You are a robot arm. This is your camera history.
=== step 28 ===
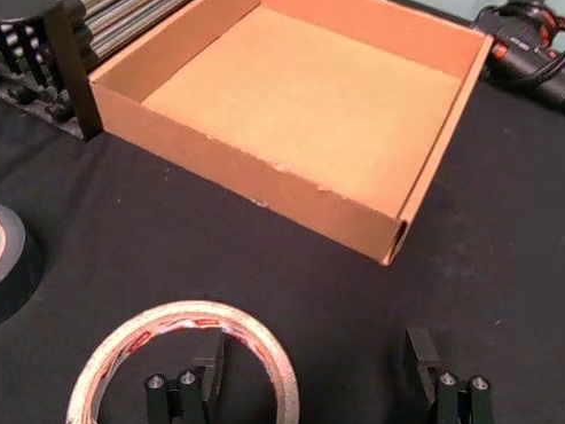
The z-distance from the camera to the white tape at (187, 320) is 21cm.
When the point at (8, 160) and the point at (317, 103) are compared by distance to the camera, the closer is the point at (8, 160).
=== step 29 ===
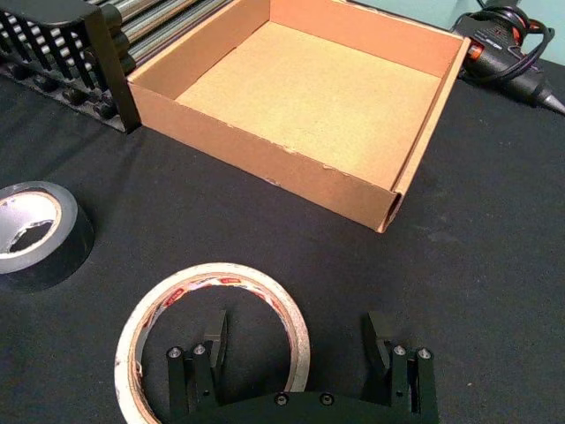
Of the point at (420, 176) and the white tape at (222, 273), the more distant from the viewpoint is the point at (420, 176).
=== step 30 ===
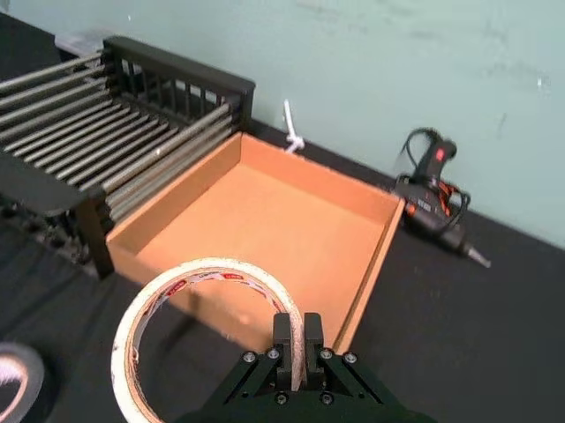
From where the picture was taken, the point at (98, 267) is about 27cm away.
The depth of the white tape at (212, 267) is 19cm.
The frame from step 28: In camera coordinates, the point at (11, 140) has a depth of 28cm.
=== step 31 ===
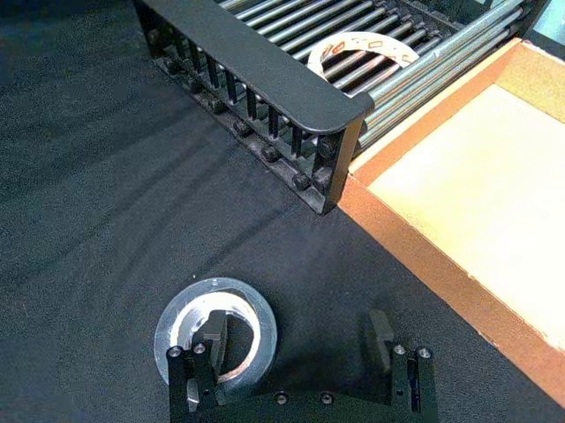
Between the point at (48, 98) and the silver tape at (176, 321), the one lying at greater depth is the point at (48, 98).
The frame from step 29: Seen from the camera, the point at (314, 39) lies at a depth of 35cm.
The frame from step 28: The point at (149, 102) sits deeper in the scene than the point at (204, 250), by 7cm.
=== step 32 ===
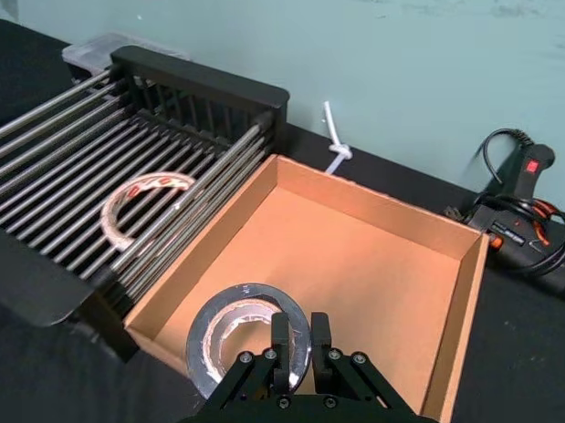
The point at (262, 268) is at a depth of 30cm.
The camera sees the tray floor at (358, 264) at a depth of 31cm.
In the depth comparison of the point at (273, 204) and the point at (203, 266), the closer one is the point at (203, 266).
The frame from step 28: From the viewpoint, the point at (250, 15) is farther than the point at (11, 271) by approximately 18cm.
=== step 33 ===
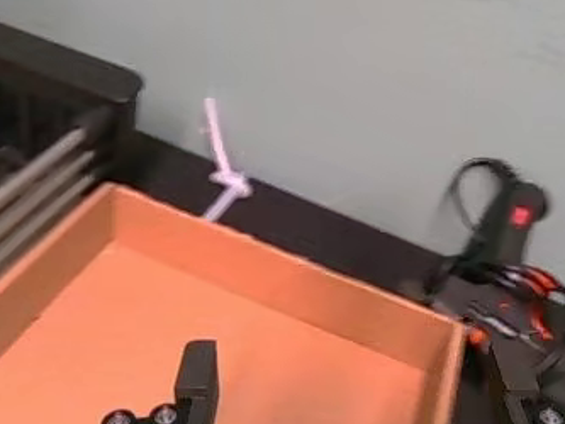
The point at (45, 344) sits 32cm from the camera.
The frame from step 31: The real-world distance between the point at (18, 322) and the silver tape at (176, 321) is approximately 10cm.
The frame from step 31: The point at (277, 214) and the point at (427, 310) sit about 11cm from each other.
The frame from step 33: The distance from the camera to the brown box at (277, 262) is 35cm.
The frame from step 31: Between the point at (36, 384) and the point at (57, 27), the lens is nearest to the point at (36, 384).
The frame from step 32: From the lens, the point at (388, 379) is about 24cm away.
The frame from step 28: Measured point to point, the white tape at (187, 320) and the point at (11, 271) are 8cm apart.
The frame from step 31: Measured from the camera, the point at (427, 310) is 20cm away.
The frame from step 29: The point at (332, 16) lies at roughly 33cm from the camera.
